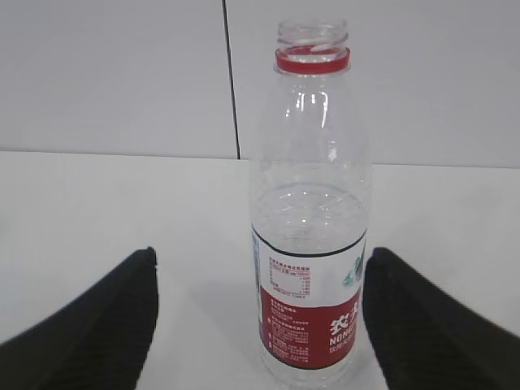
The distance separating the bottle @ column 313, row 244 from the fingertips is 73 mm.
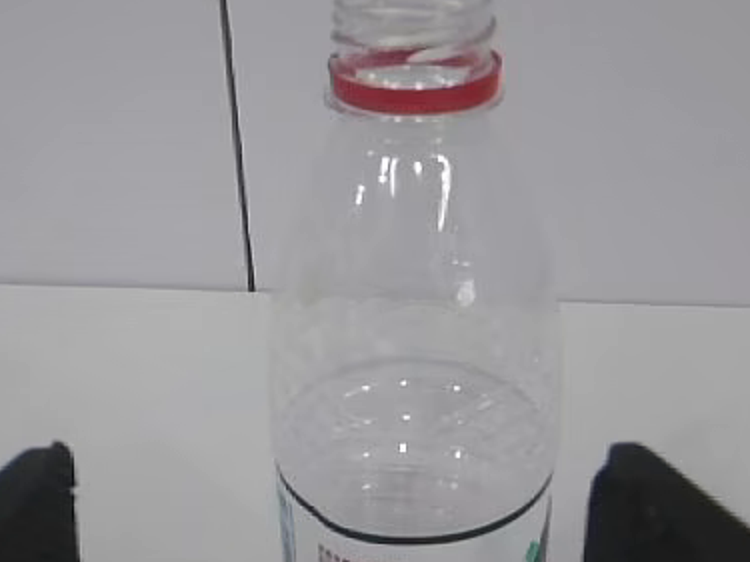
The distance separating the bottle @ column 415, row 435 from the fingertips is 72 mm.
